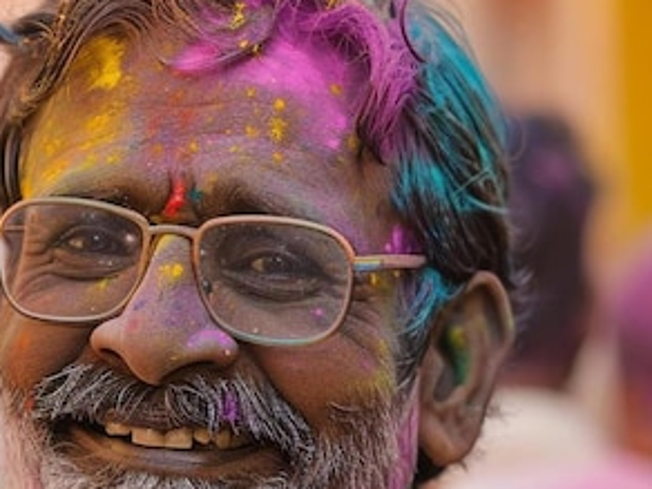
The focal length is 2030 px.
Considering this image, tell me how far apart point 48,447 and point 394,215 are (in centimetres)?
40

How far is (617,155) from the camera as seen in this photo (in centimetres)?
1162

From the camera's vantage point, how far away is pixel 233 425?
5.85ft

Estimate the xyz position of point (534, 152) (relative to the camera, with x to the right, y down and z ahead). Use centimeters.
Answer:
(42, -19, 417)

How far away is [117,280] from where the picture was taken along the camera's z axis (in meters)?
1.82

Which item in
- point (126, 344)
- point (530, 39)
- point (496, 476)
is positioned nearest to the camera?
point (126, 344)

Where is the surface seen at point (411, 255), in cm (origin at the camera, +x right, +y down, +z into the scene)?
(8, 1, 195)

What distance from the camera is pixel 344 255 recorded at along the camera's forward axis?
1.87 metres

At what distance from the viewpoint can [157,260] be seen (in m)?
1.80

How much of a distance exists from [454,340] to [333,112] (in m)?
0.30

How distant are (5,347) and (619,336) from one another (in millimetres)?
3027

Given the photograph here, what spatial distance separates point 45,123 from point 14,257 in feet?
0.43

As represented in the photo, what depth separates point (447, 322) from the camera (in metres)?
2.05

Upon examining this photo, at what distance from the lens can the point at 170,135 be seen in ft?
6.04

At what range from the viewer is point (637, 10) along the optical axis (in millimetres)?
11425

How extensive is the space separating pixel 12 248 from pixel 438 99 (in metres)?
0.44

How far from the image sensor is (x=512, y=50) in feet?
53.9

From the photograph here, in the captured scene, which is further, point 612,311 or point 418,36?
point 612,311

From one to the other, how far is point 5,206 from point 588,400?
4547 mm

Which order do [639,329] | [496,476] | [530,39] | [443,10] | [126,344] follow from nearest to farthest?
1. [126,344]
2. [443,10]
3. [496,476]
4. [639,329]
5. [530,39]

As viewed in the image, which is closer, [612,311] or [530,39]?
[612,311]

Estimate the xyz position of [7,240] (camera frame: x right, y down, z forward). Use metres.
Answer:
(-0.30, 0.00, 1.90)

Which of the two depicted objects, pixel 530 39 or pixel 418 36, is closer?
pixel 418 36
